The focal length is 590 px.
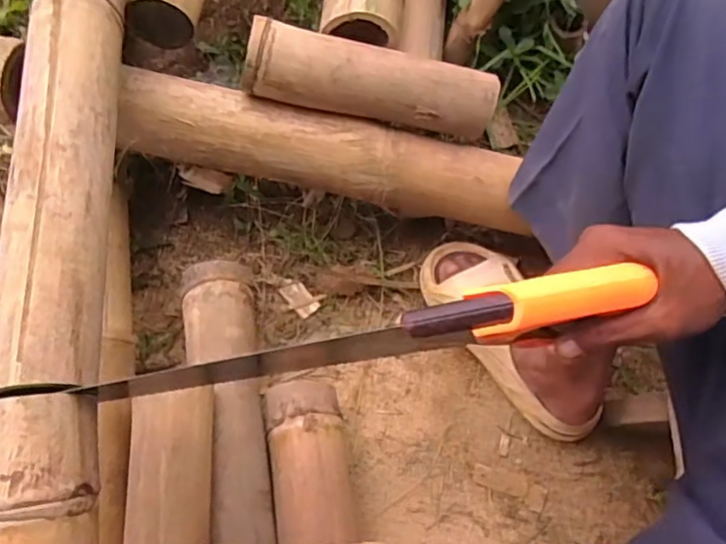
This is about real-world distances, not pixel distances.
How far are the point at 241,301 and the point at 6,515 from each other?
0.326 metres

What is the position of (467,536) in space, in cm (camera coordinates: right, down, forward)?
(11.0, 28.0, 62.9)

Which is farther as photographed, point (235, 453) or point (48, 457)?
point (235, 453)

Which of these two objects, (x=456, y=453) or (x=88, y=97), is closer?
(x=88, y=97)

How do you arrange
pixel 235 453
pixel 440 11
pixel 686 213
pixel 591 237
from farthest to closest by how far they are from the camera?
pixel 440 11
pixel 235 453
pixel 686 213
pixel 591 237

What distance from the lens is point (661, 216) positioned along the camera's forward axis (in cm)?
44.8

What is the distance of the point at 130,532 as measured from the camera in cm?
49.1

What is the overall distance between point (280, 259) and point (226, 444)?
250 mm

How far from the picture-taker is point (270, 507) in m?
0.569

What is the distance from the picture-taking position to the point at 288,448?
0.579 metres

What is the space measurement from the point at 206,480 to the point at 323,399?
0.465 feet

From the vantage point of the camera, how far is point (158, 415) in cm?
52.1

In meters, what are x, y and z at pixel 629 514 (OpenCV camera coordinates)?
(0.290, 0.264, 0.649)

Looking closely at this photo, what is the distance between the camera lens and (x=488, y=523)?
0.635m

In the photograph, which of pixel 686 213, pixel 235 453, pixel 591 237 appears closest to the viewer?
pixel 591 237

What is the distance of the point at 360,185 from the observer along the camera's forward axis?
659 millimetres

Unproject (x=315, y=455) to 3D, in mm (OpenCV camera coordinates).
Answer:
(-46, 179, 577)

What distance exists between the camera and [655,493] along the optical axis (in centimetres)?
65.5

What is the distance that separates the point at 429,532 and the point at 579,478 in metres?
0.180

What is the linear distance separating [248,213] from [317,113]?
187mm

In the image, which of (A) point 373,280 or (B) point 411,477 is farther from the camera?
(A) point 373,280

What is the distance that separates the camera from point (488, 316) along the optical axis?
359 mm

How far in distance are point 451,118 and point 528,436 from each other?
366mm
